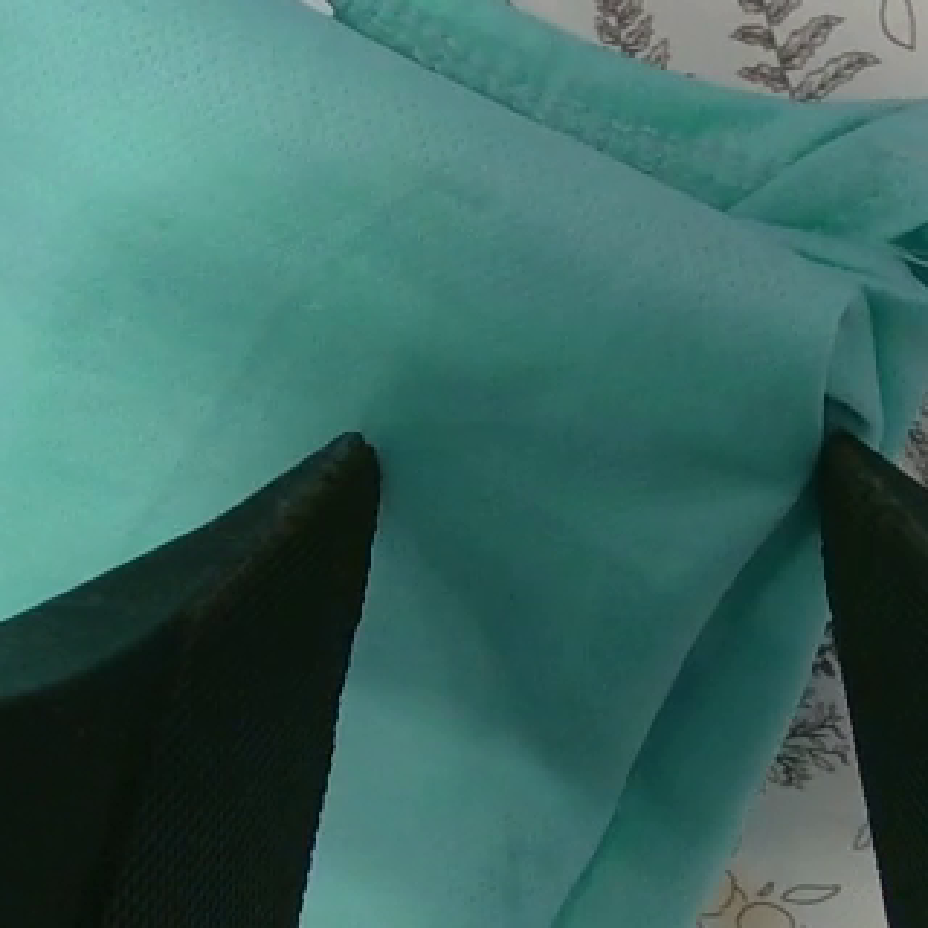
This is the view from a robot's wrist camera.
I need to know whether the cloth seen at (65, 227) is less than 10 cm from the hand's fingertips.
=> Yes
